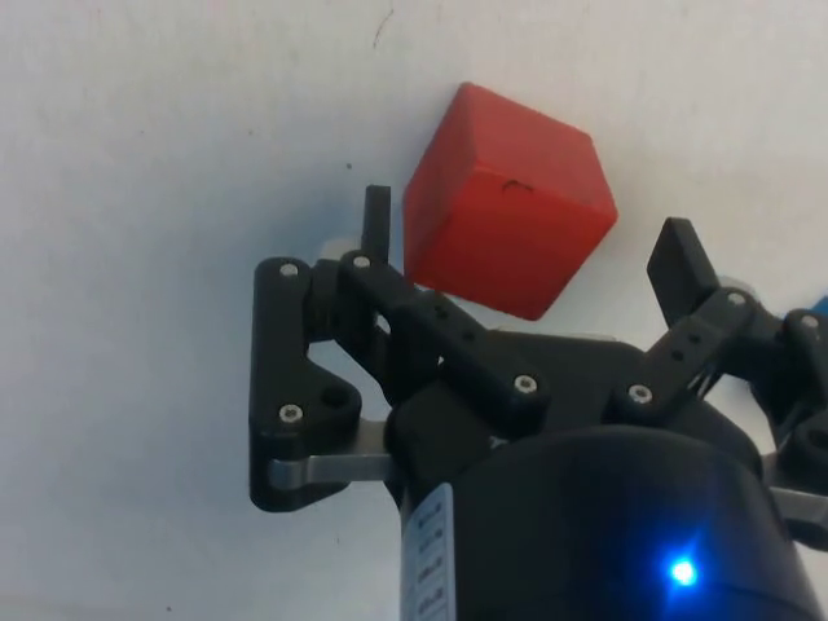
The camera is 24.4 centimeters above the table.
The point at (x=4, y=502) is 0.0 centimeters above the table.
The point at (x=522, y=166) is 4.3 centimeters above the table.
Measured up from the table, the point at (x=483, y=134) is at 3.2 centimeters.
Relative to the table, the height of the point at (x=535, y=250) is 5.2 centimeters.
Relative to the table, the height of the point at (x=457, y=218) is 5.2 centimeters.
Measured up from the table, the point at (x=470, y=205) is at 5.2 centimeters.
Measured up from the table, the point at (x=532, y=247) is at 5.2 centimeters.
